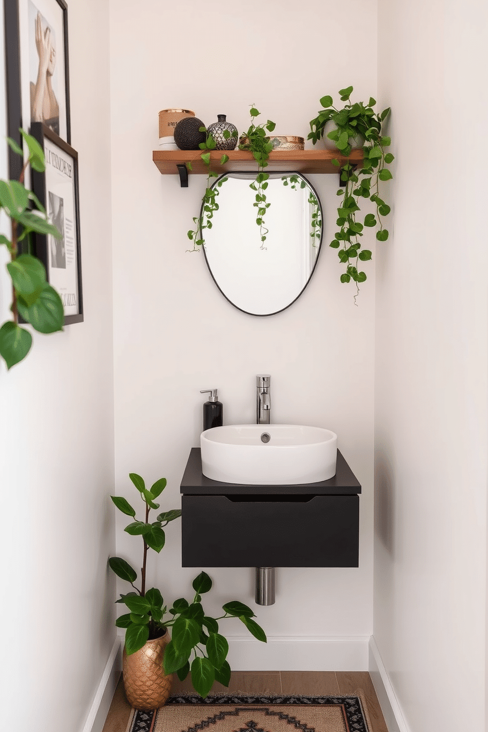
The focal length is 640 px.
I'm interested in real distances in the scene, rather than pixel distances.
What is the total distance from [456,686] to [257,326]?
4.19ft

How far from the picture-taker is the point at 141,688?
6.68ft

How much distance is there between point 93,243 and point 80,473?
27.5 inches

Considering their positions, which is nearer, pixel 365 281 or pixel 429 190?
pixel 429 190

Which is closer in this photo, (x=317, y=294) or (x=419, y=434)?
(x=419, y=434)

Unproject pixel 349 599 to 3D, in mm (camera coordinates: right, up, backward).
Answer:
(383, -844, -2324)

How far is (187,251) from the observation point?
2.24 m

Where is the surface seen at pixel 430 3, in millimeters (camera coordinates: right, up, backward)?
(458, 888, -1551)

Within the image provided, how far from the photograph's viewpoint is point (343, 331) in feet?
7.44

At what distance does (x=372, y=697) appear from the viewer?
2.16m

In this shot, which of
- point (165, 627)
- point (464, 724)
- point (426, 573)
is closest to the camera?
point (464, 724)

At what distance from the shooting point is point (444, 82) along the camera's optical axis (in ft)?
4.72

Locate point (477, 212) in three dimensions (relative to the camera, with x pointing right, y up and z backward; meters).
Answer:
(0.46, 0.30, -1.25)

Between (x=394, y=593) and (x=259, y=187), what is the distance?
139 centimetres

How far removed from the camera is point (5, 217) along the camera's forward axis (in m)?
1.15

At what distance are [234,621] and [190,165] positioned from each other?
5.25ft

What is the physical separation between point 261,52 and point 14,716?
206cm

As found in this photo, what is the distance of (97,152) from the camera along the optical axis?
6.57ft

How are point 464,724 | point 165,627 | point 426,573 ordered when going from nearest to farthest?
point 464,724 < point 426,573 < point 165,627

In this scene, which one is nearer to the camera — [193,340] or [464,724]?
[464,724]

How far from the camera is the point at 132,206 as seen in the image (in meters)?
2.23

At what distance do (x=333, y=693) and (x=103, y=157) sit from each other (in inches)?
77.1

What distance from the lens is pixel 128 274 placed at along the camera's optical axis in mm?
2246
